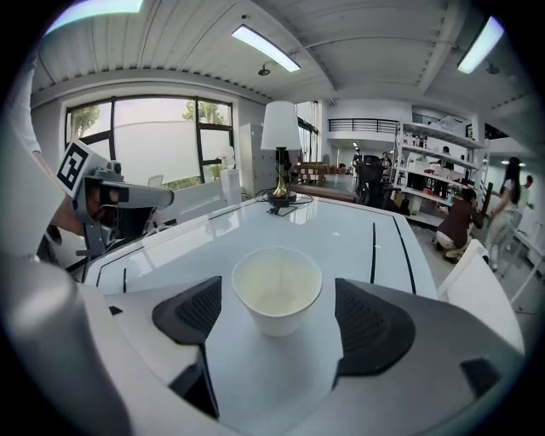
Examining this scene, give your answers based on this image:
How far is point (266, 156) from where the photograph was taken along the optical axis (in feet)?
10.165

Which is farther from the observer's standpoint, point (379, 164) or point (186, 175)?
point (186, 175)

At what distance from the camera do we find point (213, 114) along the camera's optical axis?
2.372 meters

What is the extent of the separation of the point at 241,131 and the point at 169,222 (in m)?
2.523

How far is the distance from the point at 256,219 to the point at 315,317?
11.32 inches

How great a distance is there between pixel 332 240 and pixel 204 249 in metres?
0.267

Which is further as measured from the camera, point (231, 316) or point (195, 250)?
point (195, 250)

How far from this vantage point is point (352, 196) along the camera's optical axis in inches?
108.20

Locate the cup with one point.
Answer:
[277,290]

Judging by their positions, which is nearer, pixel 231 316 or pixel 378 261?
pixel 231 316

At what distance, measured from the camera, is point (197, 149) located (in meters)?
2.365

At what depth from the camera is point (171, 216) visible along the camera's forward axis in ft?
6.733

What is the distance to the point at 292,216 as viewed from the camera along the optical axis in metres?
0.374

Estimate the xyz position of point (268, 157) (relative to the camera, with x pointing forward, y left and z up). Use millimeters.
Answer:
(3156, 181, 1511)

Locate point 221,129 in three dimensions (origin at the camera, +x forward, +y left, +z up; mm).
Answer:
(2646, 1311, 2104)

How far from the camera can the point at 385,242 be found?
0.767 feet

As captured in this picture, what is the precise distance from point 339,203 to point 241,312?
482 mm

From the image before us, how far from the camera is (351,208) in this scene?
1.410 feet
